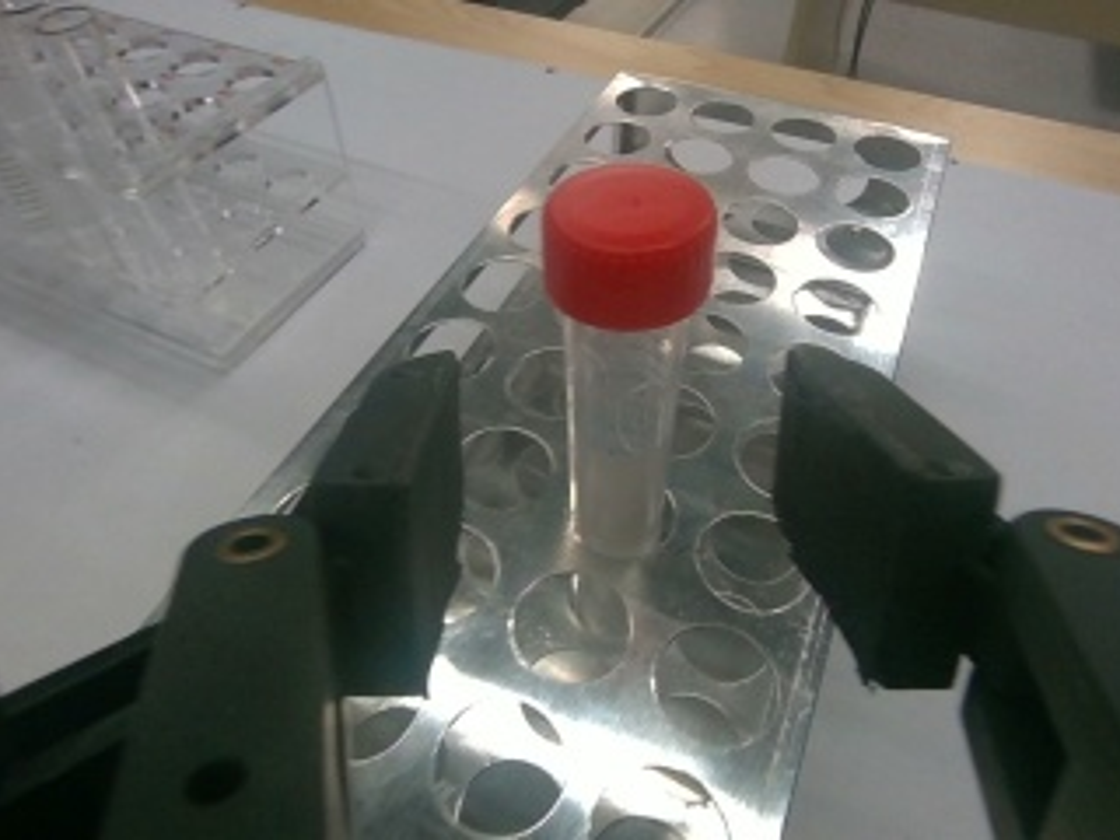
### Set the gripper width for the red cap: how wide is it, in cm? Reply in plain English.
Just about 1.9 cm.

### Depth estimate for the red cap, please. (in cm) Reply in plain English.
It's roughly 8.4 cm from the lens.

